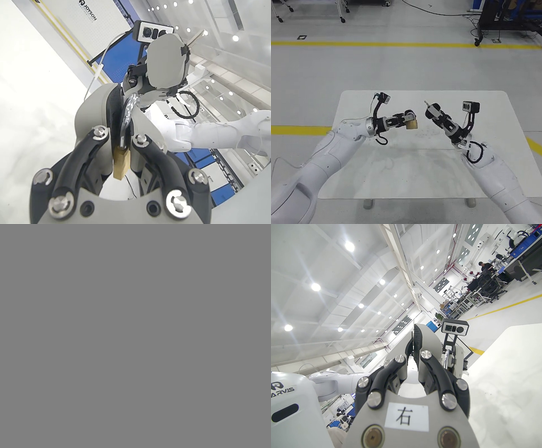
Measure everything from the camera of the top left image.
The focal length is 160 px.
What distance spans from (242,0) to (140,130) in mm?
7886

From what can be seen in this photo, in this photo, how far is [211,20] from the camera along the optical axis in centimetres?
682.8

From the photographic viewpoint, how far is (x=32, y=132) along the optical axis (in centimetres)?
32.9

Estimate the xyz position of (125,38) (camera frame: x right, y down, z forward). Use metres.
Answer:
(-0.196, -1.383, 2.874)

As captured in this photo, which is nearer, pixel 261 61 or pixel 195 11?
pixel 261 61

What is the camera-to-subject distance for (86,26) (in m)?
2.647

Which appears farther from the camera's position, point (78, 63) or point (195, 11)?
point (195, 11)

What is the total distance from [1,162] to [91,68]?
10.001 ft

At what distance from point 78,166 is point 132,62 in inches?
127.58

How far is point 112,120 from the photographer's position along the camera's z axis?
110 mm

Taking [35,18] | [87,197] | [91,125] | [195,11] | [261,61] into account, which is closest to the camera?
[87,197]

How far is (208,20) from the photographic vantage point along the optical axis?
6.927 m

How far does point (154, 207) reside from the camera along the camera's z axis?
0.066 meters

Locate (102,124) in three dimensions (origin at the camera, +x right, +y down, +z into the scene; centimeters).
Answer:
(-2.0, 0.7, 9.5)

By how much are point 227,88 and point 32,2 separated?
8.121m

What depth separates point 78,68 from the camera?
2490mm

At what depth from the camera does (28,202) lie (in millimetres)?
255

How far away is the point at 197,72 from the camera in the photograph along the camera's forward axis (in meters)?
7.946

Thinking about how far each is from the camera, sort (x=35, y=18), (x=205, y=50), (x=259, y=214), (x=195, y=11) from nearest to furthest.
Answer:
(x=259, y=214)
(x=35, y=18)
(x=195, y=11)
(x=205, y=50)

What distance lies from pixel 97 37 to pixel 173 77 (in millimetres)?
3053

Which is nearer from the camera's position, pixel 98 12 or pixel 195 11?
pixel 98 12

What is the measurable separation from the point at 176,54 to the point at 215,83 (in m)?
8.792

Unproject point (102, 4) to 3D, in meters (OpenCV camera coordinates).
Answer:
(-0.551, -1.815, 2.484)
